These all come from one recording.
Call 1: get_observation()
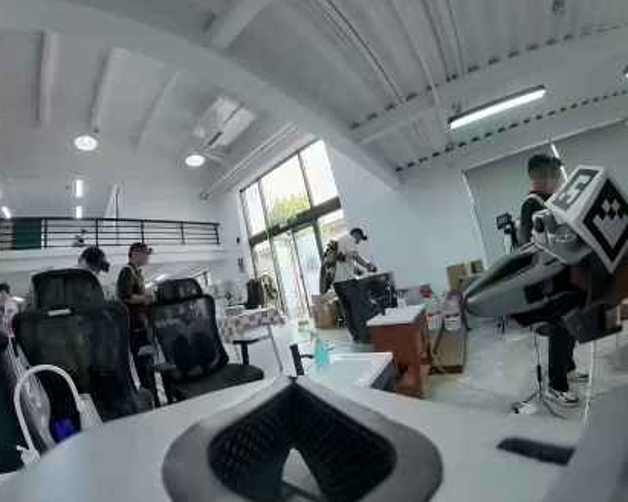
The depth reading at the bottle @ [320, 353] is 4ft.
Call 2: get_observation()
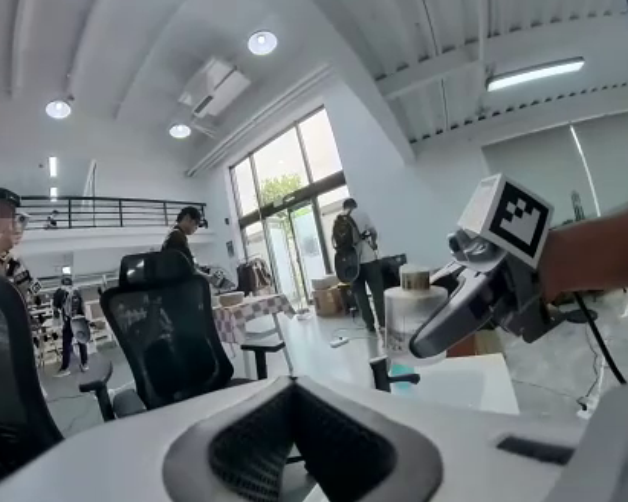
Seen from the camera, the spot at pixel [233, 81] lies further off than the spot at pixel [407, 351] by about 13ft.
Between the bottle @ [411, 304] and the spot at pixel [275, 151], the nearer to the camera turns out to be the bottle @ [411, 304].
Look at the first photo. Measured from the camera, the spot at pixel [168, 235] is 20ft away.
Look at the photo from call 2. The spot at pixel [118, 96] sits 13ft from the camera.
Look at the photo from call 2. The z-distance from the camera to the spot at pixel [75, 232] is 12ft.
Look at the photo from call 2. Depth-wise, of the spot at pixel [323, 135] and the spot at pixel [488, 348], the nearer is the spot at pixel [488, 348].
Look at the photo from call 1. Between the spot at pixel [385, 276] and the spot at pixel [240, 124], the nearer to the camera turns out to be the spot at pixel [385, 276].
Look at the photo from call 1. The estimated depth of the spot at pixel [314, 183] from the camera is 19ft.
